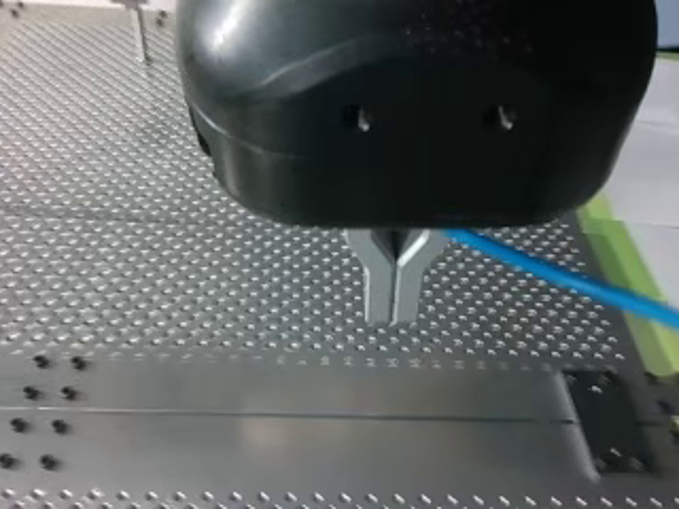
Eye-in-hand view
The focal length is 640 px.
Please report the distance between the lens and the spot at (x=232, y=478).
Looks like 0.478 m.
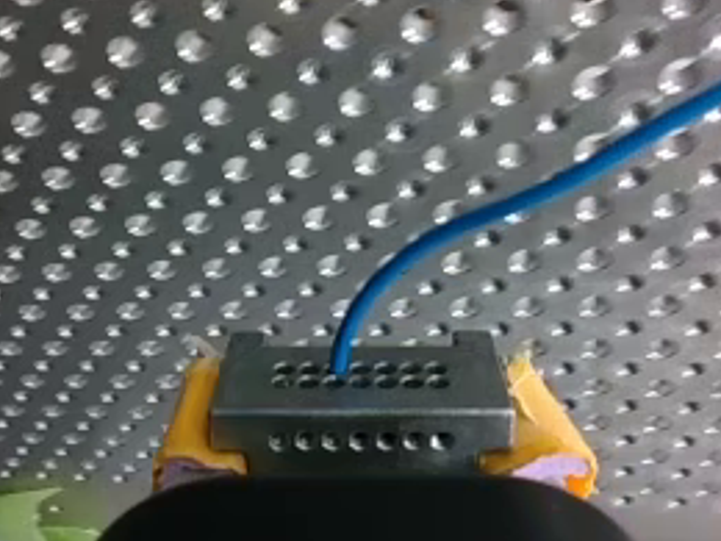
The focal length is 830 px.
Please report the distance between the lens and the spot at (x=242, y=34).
Looks like 0.214 m.
